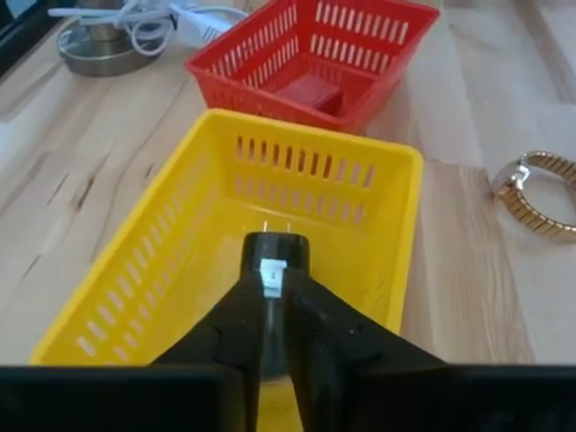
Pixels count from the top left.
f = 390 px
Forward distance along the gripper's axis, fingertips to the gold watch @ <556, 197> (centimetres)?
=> 12.7 centimeters
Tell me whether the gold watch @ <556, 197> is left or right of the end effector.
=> Right
